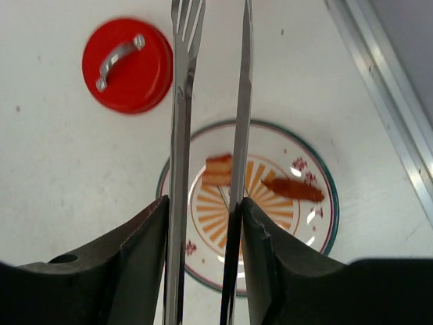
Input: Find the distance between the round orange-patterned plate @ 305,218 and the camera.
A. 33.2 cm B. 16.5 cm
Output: A
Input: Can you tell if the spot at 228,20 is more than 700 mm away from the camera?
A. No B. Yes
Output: A
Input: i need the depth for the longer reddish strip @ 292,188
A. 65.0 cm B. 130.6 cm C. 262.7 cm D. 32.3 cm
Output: D
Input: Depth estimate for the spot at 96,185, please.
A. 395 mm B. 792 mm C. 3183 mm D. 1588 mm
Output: A
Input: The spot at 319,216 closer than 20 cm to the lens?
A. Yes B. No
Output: B
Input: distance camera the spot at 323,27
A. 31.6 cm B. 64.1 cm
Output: A
